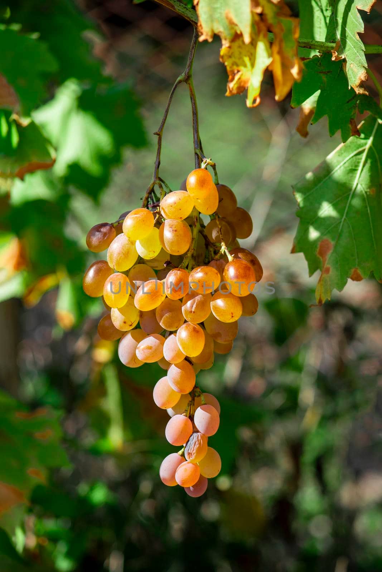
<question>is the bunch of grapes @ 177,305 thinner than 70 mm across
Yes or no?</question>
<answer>No</answer>
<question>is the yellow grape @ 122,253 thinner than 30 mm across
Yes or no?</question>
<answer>Yes</answer>
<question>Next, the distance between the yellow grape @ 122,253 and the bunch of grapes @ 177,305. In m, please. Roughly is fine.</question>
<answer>Roughly 0.04 m</answer>
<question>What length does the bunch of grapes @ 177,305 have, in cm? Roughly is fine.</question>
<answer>Roughly 18 cm</answer>
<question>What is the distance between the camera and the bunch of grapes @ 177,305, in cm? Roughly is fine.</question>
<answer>Roughly 47 cm</answer>
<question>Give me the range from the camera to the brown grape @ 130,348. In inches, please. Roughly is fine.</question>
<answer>Roughly 19 in</answer>
